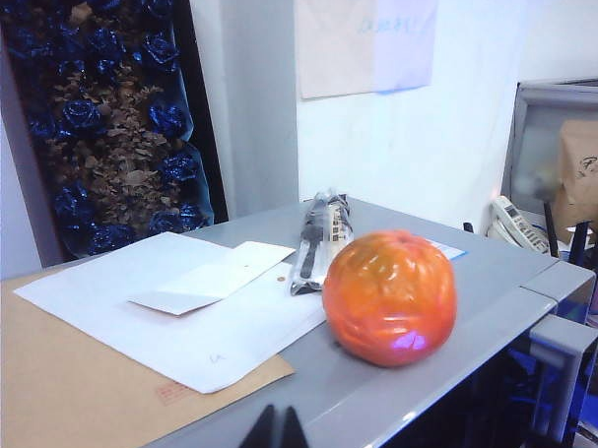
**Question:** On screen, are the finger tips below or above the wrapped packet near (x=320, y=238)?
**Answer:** below

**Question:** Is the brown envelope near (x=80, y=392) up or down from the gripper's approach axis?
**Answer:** down

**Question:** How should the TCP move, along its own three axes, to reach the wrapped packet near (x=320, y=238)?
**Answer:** 0.3 centimeters to the right, 13.0 centimeters down, 30.5 centimeters forward

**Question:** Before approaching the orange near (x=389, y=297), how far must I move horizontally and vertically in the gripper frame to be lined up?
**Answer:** 4.2 centimeters to the right, 6.2 centimeters down

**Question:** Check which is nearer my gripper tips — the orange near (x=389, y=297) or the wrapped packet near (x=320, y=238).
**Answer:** orange

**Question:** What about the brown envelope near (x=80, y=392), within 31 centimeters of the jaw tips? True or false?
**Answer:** true

